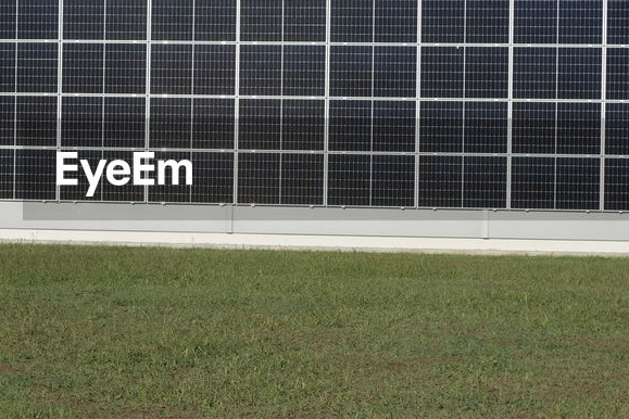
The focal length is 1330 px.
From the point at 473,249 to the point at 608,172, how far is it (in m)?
3.42

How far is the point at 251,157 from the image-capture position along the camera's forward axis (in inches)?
1182

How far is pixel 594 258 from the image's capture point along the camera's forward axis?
27959 mm

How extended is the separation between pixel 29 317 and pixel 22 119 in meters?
13.5

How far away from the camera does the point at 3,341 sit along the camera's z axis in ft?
51.0

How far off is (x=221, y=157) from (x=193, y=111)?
1.23 metres

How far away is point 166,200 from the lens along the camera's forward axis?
1187 inches

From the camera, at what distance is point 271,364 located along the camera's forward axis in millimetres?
14251

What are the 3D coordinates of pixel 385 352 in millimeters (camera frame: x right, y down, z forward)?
(803, 1634, 15395)

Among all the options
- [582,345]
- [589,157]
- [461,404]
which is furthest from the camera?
[589,157]

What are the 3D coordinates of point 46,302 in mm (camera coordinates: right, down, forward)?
(-3877, 1344, 19095)

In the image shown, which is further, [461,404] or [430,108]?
[430,108]

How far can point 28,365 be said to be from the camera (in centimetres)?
1404

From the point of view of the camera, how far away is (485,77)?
98.2 ft

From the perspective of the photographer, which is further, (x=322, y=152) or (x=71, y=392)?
(x=322, y=152)

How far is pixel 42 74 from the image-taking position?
30306mm

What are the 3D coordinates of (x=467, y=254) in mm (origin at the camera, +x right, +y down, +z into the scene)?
(3253, 955, 28693)

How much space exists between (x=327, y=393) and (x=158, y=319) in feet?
17.0

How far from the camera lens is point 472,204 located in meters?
29.8

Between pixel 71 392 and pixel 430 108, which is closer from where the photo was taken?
pixel 71 392

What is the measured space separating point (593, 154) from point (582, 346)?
14.0 meters

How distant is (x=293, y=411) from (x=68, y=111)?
19.4 meters

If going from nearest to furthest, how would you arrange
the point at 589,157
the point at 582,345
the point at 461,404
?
the point at 461,404
the point at 582,345
the point at 589,157
